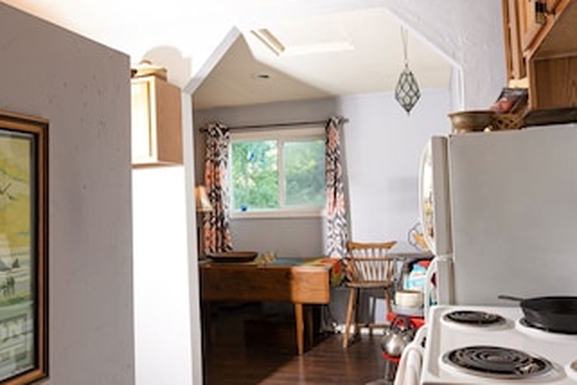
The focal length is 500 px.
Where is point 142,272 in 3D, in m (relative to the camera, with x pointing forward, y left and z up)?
(3.06, 0.87, -0.48)

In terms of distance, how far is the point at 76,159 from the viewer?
1.48m

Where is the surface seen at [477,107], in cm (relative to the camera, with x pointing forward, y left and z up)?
(245, -96, 43)

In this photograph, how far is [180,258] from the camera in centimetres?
300

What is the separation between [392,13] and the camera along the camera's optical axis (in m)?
2.60

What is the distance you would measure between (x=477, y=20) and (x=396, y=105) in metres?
2.71

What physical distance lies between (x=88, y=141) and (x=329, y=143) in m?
3.88

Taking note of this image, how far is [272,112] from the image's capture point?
5.58 metres

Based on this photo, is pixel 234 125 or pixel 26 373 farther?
pixel 234 125

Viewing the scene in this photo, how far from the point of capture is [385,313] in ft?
16.4

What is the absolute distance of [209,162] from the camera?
560 centimetres

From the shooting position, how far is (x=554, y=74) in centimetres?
174

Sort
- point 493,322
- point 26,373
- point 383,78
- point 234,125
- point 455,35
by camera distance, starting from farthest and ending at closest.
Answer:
point 234,125
point 383,78
point 455,35
point 493,322
point 26,373

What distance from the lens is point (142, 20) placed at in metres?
3.00

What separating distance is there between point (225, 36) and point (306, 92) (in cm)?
228

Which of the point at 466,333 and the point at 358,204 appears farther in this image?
the point at 358,204

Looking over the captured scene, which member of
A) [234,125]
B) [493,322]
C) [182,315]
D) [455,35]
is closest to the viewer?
[493,322]

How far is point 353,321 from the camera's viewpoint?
487 cm

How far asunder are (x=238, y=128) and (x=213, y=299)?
1.97 meters

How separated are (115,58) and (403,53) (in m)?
2.66

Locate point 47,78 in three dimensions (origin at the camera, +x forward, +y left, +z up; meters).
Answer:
(1.38, 0.65, 0.31)

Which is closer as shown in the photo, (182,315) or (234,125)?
(182,315)

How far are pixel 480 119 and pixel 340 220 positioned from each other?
10.4 ft
